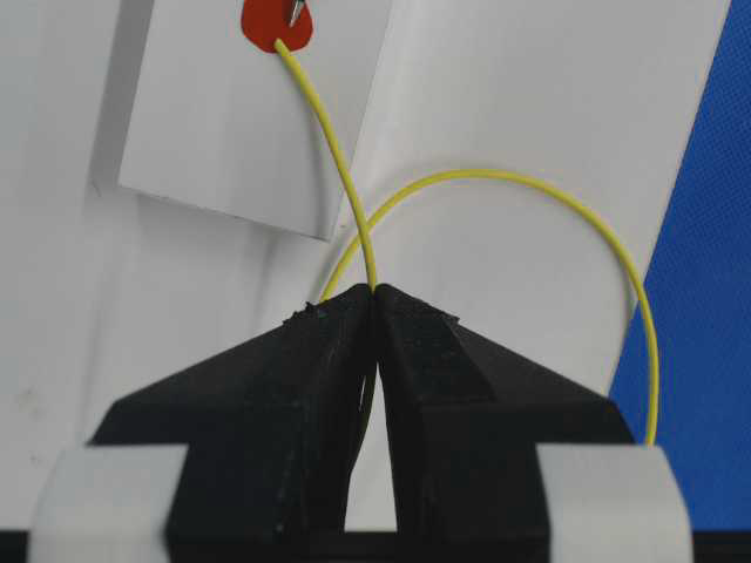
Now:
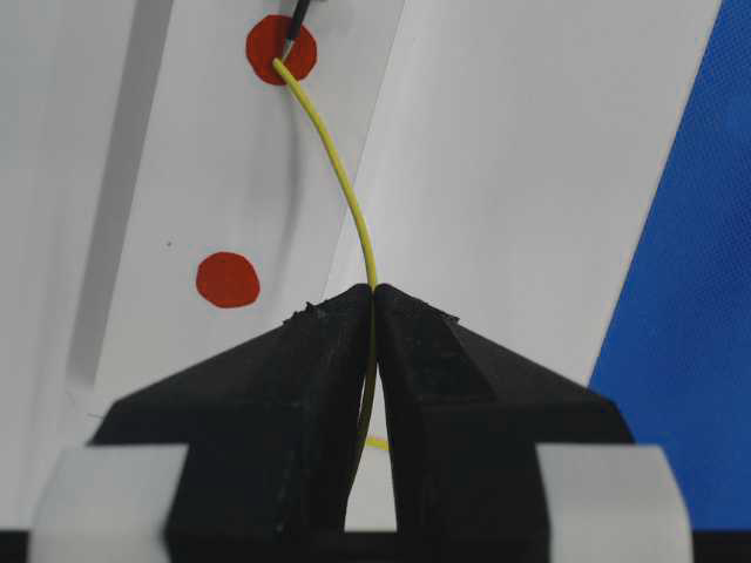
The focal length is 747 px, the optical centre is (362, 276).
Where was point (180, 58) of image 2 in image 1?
out of view
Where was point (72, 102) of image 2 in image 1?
out of view
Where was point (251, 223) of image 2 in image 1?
out of view
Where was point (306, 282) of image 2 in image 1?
[364, 23]
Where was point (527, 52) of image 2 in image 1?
out of view
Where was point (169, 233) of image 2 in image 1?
out of view
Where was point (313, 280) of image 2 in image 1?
[372, 22]
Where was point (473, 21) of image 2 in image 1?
out of view
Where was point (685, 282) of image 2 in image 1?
out of view
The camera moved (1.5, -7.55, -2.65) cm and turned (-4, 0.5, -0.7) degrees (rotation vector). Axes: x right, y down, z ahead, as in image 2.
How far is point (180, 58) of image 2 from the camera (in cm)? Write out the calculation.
Match in image 1: out of view, so can't triangulate
Estimated depth ≈ 18.5 cm
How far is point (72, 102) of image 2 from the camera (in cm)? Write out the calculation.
Match in image 1: out of view, so can't triangulate
Estimated depth ≈ 20.8 cm
